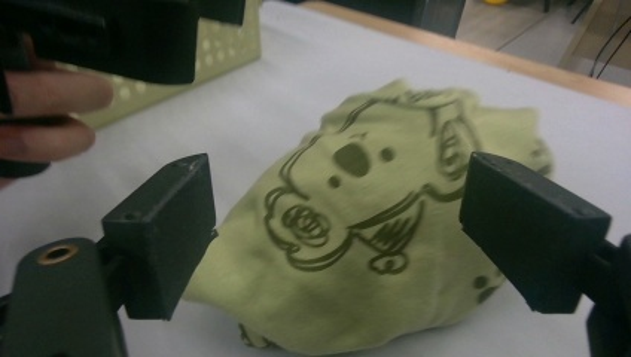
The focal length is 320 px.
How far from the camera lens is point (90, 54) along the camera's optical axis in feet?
0.277

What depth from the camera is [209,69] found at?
337mm

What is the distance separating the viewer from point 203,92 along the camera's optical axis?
327 millimetres

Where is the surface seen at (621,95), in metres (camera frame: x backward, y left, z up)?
(-0.367, -0.350, 0.094)

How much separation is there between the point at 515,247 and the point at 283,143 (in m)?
0.209

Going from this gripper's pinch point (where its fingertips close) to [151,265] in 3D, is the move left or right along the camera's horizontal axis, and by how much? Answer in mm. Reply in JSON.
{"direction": "left", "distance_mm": 43}

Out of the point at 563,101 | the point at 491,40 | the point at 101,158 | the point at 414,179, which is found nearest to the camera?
the point at 414,179

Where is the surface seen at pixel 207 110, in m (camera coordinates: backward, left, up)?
(-0.303, 0.101, 0.063)

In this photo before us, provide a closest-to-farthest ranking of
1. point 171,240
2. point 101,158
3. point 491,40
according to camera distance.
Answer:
1. point 171,240
2. point 101,158
3. point 491,40

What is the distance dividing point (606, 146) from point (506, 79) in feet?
0.402

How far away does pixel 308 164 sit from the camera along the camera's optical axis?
5.47 inches

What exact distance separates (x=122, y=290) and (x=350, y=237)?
8.5cm

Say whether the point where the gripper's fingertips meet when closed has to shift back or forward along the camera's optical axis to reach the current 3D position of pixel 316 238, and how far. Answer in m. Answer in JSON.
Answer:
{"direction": "forward", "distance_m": 0.020}

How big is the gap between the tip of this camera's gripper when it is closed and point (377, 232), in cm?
2.9

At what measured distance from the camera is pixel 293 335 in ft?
0.433

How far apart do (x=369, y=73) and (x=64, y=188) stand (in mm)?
301

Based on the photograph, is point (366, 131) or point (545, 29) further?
point (545, 29)

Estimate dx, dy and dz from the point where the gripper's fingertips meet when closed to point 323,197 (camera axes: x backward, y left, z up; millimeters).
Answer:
(-21, 5, -1)

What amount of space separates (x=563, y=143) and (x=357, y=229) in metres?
0.244

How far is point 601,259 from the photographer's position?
0.209 feet

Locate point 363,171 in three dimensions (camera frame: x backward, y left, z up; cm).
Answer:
(-13.5, -2.0, 0.3)

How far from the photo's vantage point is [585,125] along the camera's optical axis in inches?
11.43

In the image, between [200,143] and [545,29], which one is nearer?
[200,143]

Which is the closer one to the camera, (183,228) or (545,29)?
(183,228)

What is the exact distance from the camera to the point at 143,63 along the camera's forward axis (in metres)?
0.088

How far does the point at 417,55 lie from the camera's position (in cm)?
39.6

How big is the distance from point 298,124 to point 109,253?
0.764ft
